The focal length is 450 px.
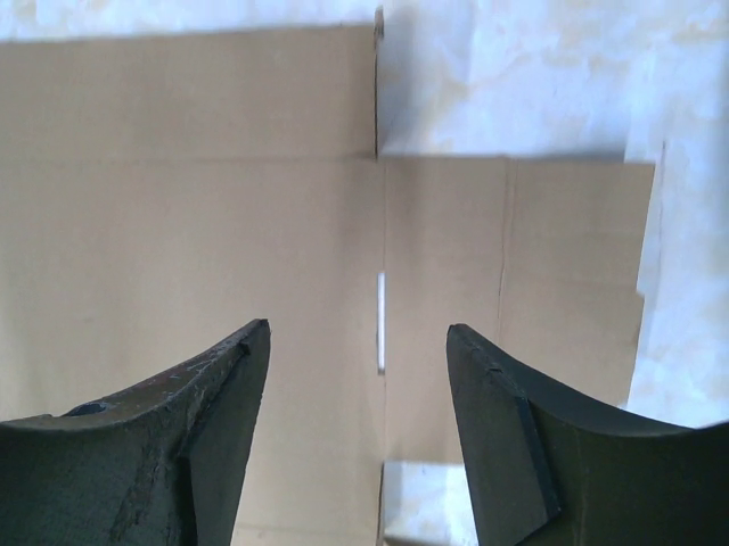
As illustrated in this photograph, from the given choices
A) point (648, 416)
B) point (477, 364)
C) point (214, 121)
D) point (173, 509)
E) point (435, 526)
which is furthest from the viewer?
point (435, 526)

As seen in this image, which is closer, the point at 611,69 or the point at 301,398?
the point at 611,69

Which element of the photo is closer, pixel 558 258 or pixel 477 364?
pixel 477 364

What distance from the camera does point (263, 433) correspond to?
0.916 feet

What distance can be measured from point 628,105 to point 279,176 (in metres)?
0.172

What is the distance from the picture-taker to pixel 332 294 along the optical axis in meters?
0.248

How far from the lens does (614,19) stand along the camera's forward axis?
0.647ft

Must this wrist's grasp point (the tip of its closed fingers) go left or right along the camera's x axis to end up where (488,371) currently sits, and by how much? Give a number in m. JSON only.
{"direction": "right", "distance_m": 0.032}

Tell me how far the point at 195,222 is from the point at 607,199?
0.215 metres

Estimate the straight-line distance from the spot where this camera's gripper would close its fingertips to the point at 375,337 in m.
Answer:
0.105

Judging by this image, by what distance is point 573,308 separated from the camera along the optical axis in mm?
236

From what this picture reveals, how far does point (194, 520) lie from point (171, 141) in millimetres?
201

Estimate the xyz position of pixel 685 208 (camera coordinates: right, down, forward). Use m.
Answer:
(0.157, -0.033, 0.216)

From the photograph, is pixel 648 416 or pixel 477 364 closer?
pixel 477 364

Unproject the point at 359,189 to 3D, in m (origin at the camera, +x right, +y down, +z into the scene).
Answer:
(-0.003, -0.045, 0.230)

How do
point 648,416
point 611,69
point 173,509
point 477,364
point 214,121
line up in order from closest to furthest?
point 173,509 → point 477,364 → point 611,69 → point 214,121 → point 648,416

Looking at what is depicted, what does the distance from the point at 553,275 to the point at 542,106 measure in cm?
8.5

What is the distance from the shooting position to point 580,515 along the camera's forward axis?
0.064 metres

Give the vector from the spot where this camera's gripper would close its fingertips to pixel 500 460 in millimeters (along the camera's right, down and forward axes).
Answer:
(32, 18, -56)

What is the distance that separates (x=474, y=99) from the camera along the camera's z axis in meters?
0.212

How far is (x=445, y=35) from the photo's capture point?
206mm

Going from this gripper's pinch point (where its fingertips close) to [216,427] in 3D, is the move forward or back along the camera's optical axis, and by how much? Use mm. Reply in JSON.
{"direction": "back", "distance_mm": 53}

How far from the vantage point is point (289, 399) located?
10.63 inches

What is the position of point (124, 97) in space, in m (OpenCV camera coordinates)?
(-0.124, -0.093, 0.229)

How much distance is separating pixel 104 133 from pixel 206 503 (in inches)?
8.54

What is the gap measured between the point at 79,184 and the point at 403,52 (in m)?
0.188

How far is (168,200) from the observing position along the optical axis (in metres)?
0.242
